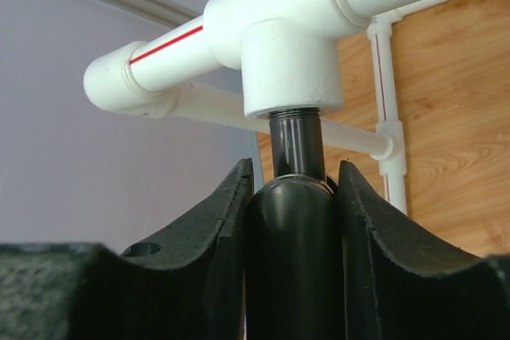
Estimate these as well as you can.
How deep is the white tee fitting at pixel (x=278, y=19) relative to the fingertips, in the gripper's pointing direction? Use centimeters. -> 4 centimeters
